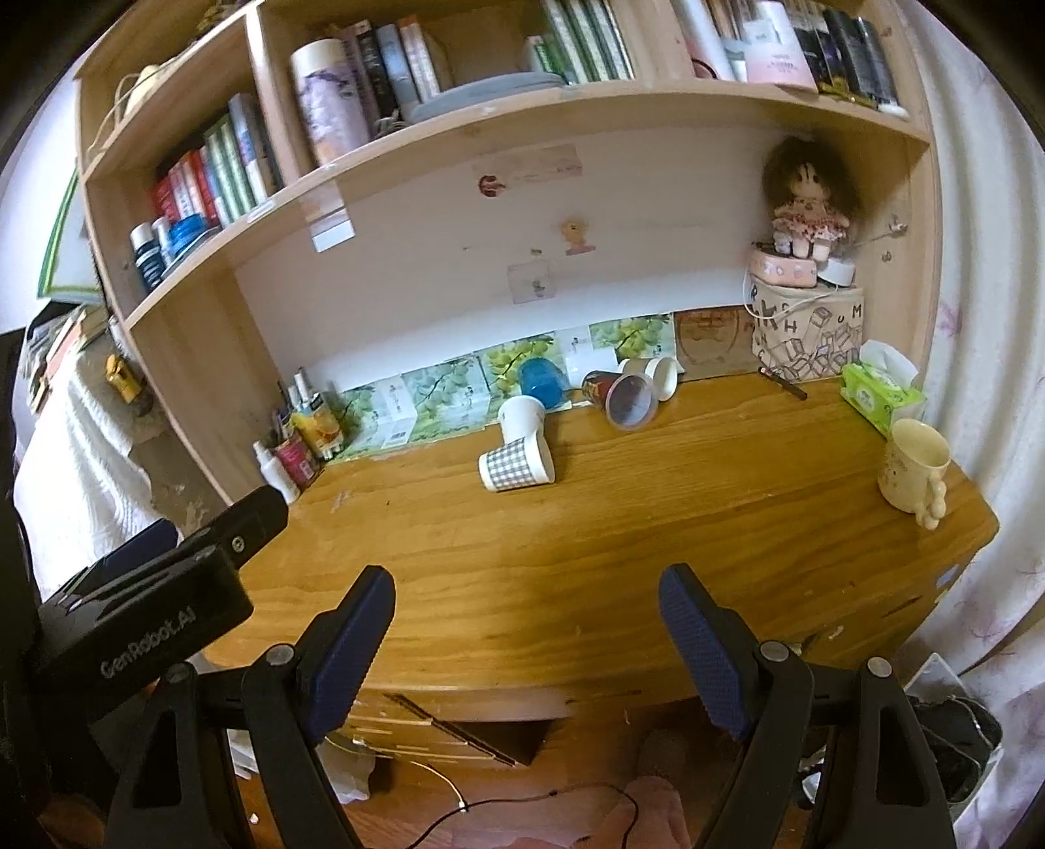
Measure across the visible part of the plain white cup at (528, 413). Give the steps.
True size ≈ 7.1 cm
Endpoints: (500, 424), (544, 407)
Apparent size = √((544 − 500)² + (424 − 407)²) = 47 px
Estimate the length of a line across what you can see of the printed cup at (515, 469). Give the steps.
True size ≈ 6.0 cm
Endpoints: (509, 442), (520, 487)
Apparent size = √((520 − 509)² + (487 − 442)²) = 46 px
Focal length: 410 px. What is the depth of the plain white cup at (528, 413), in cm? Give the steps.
Depth = focal length × true size ÷ apparent size = 410 × 7.1 ÷ 47 = 61.9 cm
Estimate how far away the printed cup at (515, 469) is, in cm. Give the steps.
Depth = focal length × true size ÷ apparent size = 410 × 6.0 ÷ 46 = 53.5 cm
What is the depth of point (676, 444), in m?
0.55
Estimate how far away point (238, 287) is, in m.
0.60
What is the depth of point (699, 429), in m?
0.56
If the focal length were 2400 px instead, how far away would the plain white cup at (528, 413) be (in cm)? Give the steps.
Depth = focal length × true size ÷ apparent size = 2400 × 7.1 ÷ 47 = 362.6 cm
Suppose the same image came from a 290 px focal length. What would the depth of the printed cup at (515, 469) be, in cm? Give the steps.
Depth = focal length × true size ÷ apparent size = 290 × 6.0 ÷ 46 = 37.8 cm
